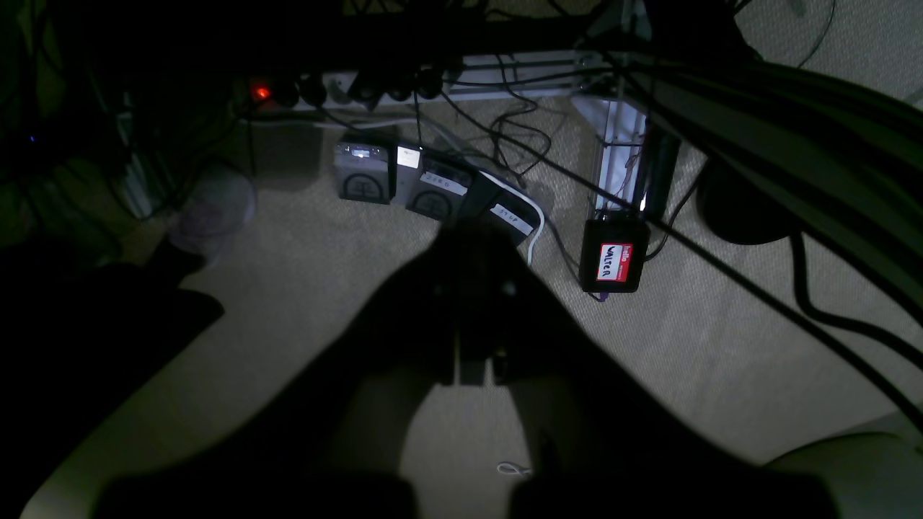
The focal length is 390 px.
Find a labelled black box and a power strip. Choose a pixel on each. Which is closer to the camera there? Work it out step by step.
Labelled black box: pixel (614, 256), depth ≈ 67.0 cm
Power strip: pixel (339, 88), depth ≈ 53.1 cm
Comparison: 53.1 < 67.0
Closer: power strip
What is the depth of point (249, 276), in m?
0.840
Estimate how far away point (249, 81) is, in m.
0.551
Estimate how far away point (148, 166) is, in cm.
65.6
